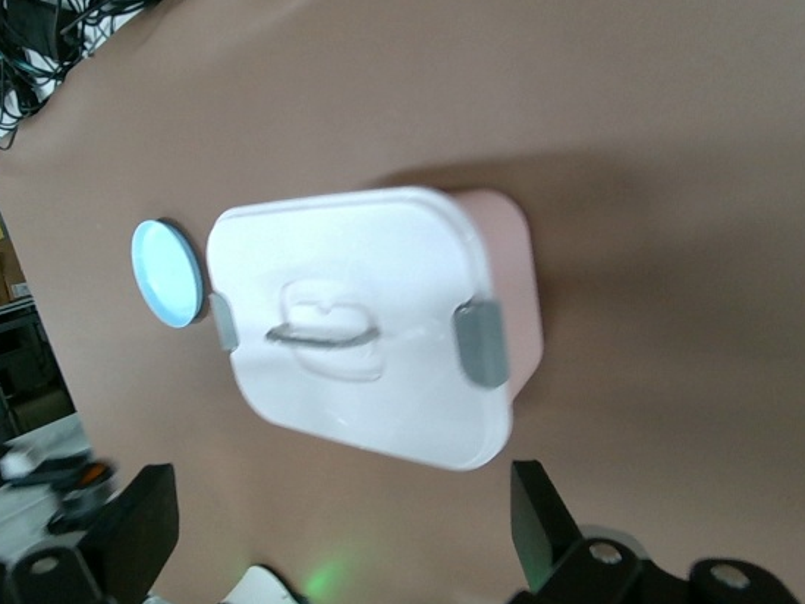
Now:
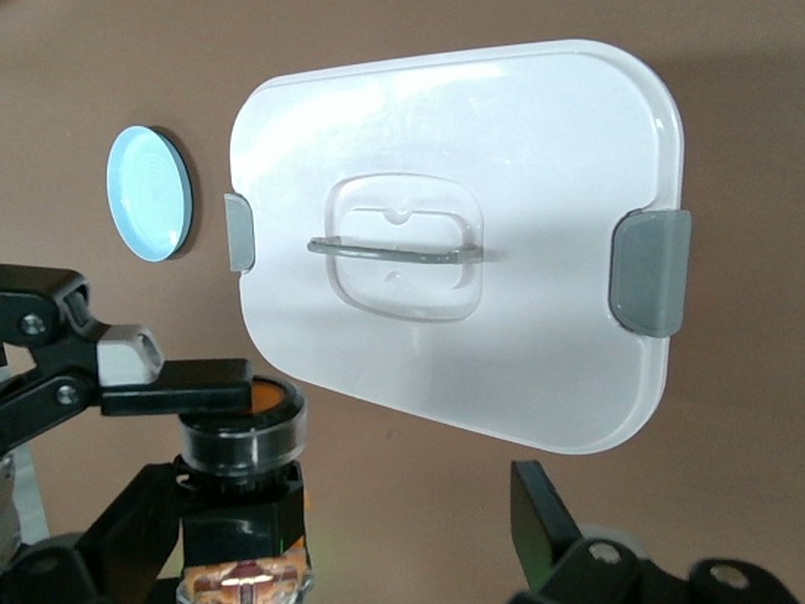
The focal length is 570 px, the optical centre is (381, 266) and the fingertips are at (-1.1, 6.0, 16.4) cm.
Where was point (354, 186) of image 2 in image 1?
[294, 286]
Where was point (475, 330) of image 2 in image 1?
[385, 387]
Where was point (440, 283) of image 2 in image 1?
[359, 355]
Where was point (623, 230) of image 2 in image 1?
[456, 319]
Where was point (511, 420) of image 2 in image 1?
[419, 448]
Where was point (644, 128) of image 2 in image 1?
[456, 249]
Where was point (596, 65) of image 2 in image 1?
[420, 207]
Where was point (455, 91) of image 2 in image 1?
[343, 223]
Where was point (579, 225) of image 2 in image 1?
[433, 314]
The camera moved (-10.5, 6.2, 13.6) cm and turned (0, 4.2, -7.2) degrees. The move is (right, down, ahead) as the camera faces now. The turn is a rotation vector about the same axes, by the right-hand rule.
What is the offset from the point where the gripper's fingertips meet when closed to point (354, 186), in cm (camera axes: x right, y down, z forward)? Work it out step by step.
Same point in image 1: (294, 286)
Lens distortion: small
With the camera's turn undone = (294, 286) rotated by (0, -4.2, 7.2) degrees = (249, 272)
Disparity in x = 249 - 354 = -105 px
Pixels from centre = 249 - 381 = -132 px
Depth = (focal length * move right - pixels from centre * move ahead) / disparity = (570 * (-10.5) - (-132) * 13.6) / (-105) = (-5985 - (-1795.2)) / (-105) = -4189.8 / (-105) = 39.9 cm
Right of the camera = (x - centre x) * depth / focal length = (354 - 381) * 39.9 / 570 = -1.9 cm
Down from the camera = (y - centre y) * depth / focal length = (186 - 266) * 39.9 / 570 = -5.6 cm
Offset = (right, down, depth) - fingertips = (-1.9, -5.6, 39.9) - (-1.1, 6.0, 16.4) = (-0.8, -11.6, 23.5) cm
Is that point where the fingertips would close? no
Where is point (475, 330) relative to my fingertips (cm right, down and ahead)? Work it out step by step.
Same point in image 1: (385, 387)
Lens distortion: small
With the camera's turn undone = (385, 387) rotated by (0, -4.2, 7.2) degrees = (328, 384)
Disparity in x = 328 - 475 = -147 px
Pixels from centre = 328 - 381 = -53 px
Depth = (focal length * move right - pixels from centre * move ahead) / disparity = (570 * (-10.5) - (-53) * 13.6) / (-147) = (-5985 - (-720.8)) / (-147) = -5264.2 / (-147) = 35.8 cm
Right of the camera = (x - centre x) * depth / focal length = (475 - 381) * 35.8 / 570 = 5.9 cm
Down from the camera = (y - centre y) * depth / focal length = (330 - 266) * 35.8 / 570 = 4.0 cm
Offset = (right, down, depth) - fingertips = (5.9, 4.0, 35.8) - (-1.1, 6.0, 16.4) = (7.0, -2.0, 19.4) cm
Is that point where the fingertips would close? no
